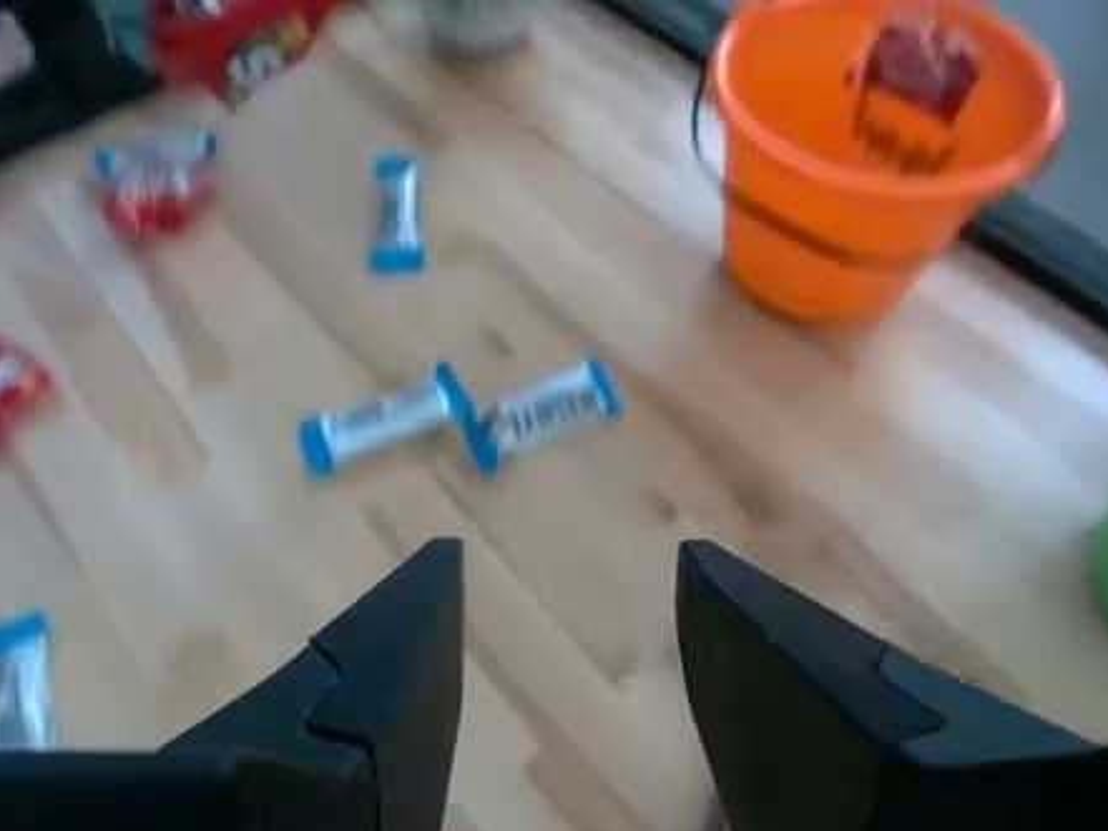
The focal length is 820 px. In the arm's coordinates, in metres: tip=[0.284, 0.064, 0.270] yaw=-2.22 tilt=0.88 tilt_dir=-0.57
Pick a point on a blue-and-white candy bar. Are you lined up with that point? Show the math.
Blue-and-white candy bar: pixel (564, 402)
Spot straight below the gripper: (596, 812)
Offset right in the picture ~ -0.010 m
Offset up in the picture ~ 0.206 m
Picture right, in the arm's axes = (cos(yaw), sin(yaw)) = (cos(-2.22), sin(-2.22)) = (-0.605, -0.797)
Picture up, in the arm's axes = (-sin(yaw), cos(yaw)) = (0.797, -0.605)
Move = offset right * picture right + offset up * picture up = -0.010 * (-0.605, -0.797) + 0.206 * (0.797, -0.605) = (0.170, -0.117) m
New position = tip + move = (0.284, 0.064) + (0.170, -0.117) = (0.454, -0.053) m
Length of the move = sqrt(0.170**2 + (-0.117)**2) = 0.206 m
Lined up (within 0.02 m)? 0.206 >= 0.02, so no
